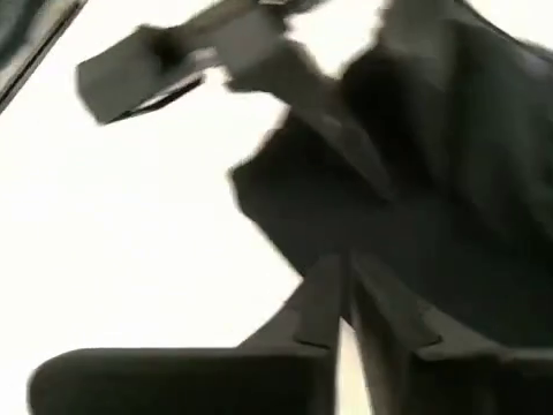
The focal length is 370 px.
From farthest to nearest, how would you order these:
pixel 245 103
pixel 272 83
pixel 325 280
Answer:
1. pixel 245 103
2. pixel 272 83
3. pixel 325 280

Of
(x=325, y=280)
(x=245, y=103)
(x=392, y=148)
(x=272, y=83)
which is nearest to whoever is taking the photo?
(x=325, y=280)

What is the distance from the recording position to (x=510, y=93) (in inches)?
6.75

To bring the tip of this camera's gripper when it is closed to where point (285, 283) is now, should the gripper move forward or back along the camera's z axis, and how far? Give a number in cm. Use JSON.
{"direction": "forward", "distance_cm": 8.2}

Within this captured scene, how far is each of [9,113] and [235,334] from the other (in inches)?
11.05

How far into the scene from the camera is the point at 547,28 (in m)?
0.21

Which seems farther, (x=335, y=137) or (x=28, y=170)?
(x=28, y=170)

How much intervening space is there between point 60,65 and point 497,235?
14.15 inches

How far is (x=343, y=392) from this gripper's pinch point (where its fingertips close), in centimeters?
7.9

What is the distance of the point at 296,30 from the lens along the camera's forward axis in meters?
0.27

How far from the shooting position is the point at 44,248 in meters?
0.25

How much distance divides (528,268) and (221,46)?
15.2 cm

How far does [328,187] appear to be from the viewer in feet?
0.64

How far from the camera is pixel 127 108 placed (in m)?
0.13

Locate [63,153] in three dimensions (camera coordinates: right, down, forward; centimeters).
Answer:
(-15.5, -3.9, 28.5)

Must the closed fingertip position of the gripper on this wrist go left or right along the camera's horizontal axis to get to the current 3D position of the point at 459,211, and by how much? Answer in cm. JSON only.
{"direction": "right", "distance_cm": 6.6}

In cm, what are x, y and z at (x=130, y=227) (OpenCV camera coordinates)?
(-8.9, 1.2, 23.7)

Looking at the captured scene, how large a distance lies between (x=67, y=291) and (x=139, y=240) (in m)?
0.05

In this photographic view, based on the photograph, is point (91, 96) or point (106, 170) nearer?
point (91, 96)

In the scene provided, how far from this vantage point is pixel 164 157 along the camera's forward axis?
25.4 cm

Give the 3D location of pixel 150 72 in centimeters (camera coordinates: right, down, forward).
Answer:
(-4.2, -4.6, 13.0)

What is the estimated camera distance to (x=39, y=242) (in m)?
0.25

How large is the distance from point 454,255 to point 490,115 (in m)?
0.07

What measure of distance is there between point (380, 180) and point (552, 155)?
83 millimetres

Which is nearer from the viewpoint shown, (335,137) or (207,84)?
(335,137)

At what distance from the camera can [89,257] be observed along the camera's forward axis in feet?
0.78

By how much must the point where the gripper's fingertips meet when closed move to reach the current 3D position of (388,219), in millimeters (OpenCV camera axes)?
(35, -13, 69)
